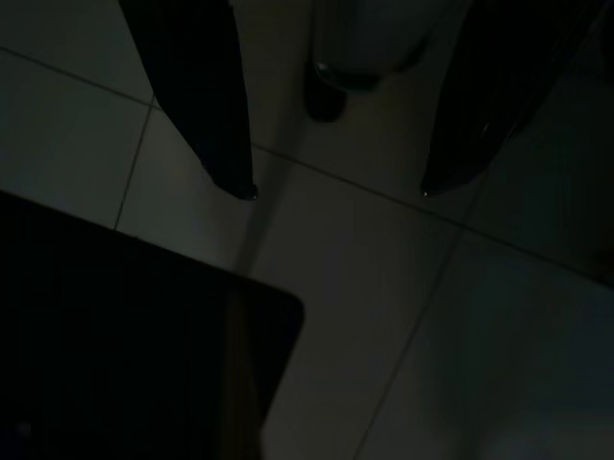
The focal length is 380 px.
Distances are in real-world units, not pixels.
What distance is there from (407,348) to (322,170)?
1.242 feet

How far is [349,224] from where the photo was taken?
0.688m

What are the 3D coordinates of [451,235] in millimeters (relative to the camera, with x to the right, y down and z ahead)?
(257, -2, 685)

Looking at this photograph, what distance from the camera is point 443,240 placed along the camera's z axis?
0.688m

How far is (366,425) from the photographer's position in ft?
2.557

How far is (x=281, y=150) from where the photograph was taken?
664 mm

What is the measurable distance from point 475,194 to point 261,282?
0.416 metres

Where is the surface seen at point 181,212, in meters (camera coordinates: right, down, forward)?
(-0.230, -0.044, 0.696)

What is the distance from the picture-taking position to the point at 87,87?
65.5 cm

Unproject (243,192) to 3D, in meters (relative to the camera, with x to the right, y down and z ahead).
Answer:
(-0.018, -0.012, 0.104)

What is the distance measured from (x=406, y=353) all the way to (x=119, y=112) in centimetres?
68.8

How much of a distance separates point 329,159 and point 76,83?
0.457m

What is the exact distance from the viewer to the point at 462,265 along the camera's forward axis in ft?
2.285

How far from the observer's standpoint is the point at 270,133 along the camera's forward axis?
0.659 metres

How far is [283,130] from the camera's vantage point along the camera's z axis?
65.7cm

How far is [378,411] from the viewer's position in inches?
30.38

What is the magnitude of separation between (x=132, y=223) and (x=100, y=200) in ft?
0.235

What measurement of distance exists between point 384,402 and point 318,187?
1.479ft
